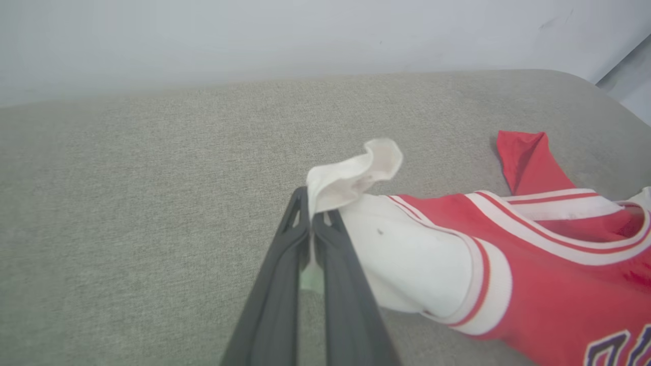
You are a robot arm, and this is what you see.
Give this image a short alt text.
Gripper pinching white cloth beside a red jersey

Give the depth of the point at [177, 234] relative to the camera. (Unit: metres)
0.176m

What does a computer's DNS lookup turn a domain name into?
an IP address

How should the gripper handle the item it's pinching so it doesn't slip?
Keep a firm, steady pinch and lift slowly, since it's soft and could slide out.

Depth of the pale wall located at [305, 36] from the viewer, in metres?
0.434m

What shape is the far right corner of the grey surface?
It's rounded, curving smoothly rather than coming to a sharp point.

